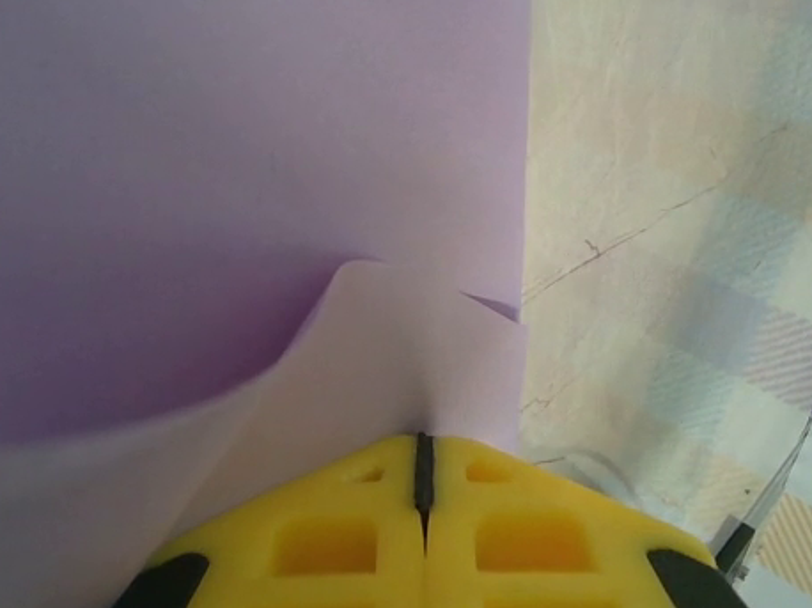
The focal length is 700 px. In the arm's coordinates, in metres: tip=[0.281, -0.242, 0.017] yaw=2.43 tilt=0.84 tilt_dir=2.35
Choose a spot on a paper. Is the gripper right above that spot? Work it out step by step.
Paper: pixel (34, 530)
Going straight down, the gripper lands at: (404, 463)
Error right in the picture ≈ -0.043 m
Error up in the picture ≈ 0.028 m, ignoring height (the point only appears below the landing spot because of the viewpoint)
Picture right, in the arm's axes = (cos(yaw), sin(yaw)) = (cos(2.43), sin(2.43)) = (-0.757, 0.653)
Picture up, in the arm's axes = (-sin(yaw), cos(yaw)) = (-0.653, -0.757)
Move = error right × picture right + error up × picture up = -0.043 × (-0.757, 0.653) + 0.028 × (-0.653, -0.757) = (0.014, -0.049) m
New position = tip + move = (0.281, -0.242) + (0.014, -0.049) = (0.295, -0.291) m
Length of the move = √(0.014² + (-0.049)²) = 0.051 m
Lined up (within 0.02 m)? 0.051 ≥ 0.02, so no
